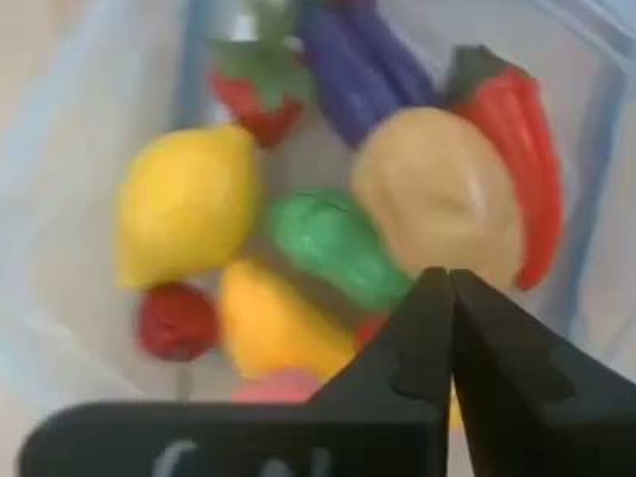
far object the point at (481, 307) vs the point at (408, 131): The point at (408, 131).
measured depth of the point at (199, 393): 23.3 cm.
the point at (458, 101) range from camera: 16.5 cm.
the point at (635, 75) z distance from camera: 18.8 cm.
